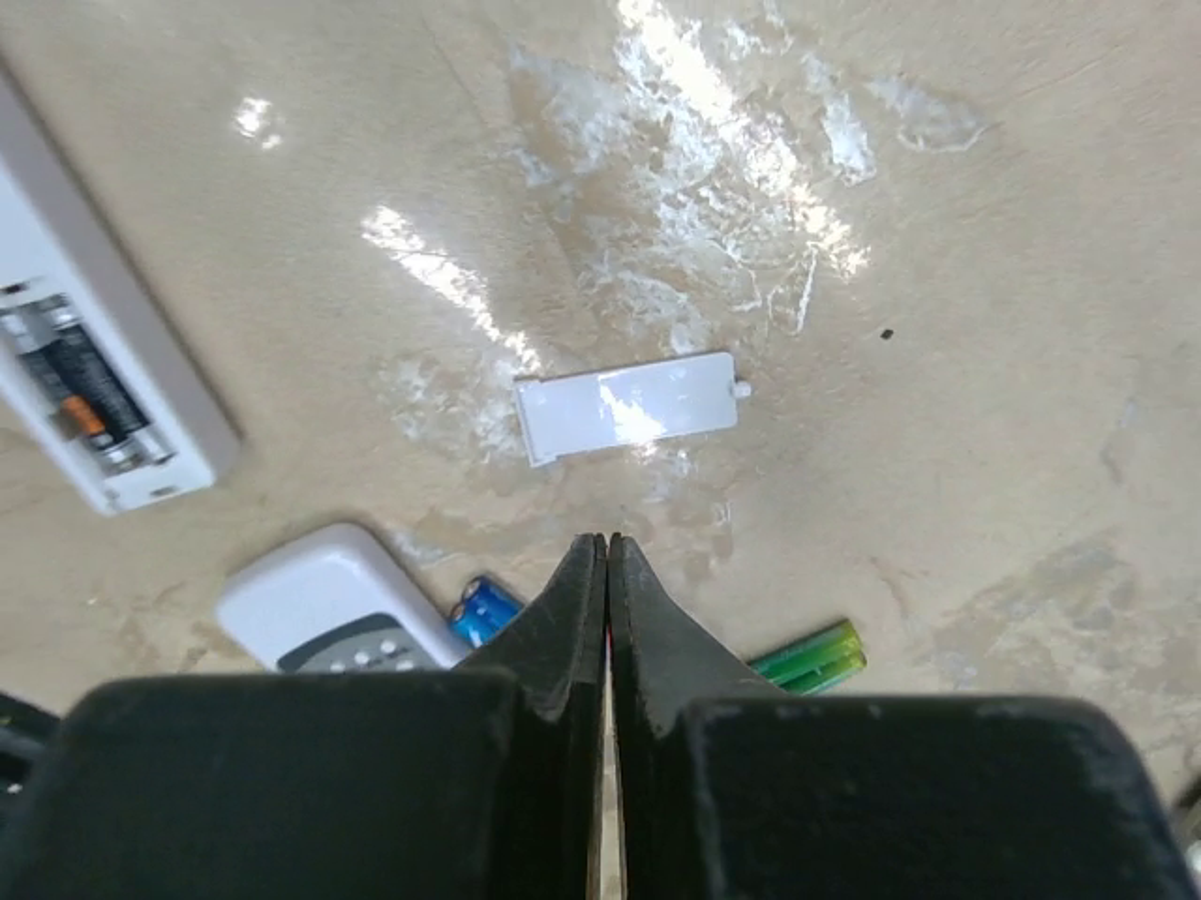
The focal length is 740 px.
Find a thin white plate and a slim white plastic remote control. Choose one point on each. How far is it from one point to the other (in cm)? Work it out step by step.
Thin white plate: pixel (635, 404), depth: about 21.2 cm
Slim white plastic remote control: pixel (327, 604), depth: about 22.1 cm
Offset in the image plane: about 11.0 cm
Depth offset = 22.1 - 21.2 = 0.9 cm
Distance = sqrt(offset in the image plane^2 + depth offset^2) = sqrt(11.0^2 + 0.9^2) = 11.0 cm
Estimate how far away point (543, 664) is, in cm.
8.2
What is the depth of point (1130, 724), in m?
0.305
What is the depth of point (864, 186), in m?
0.186
